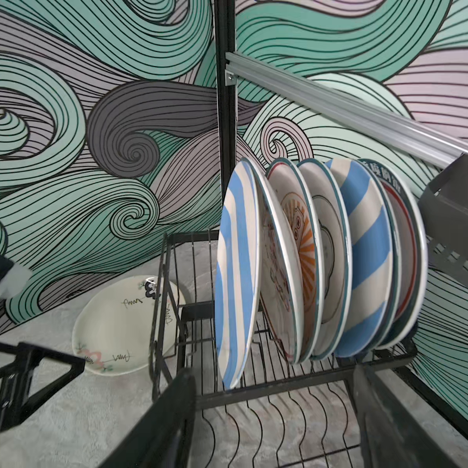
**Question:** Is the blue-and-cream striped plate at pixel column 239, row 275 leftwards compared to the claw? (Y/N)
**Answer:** Y

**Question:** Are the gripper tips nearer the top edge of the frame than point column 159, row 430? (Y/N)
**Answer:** Y

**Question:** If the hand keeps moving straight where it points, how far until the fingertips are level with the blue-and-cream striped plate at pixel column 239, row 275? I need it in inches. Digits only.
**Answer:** 5.0

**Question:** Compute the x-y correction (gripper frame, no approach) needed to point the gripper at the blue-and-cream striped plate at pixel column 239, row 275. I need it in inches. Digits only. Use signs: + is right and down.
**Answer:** -1.1, 1.9

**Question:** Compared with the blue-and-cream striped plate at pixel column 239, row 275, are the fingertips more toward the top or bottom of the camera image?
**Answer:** bottom

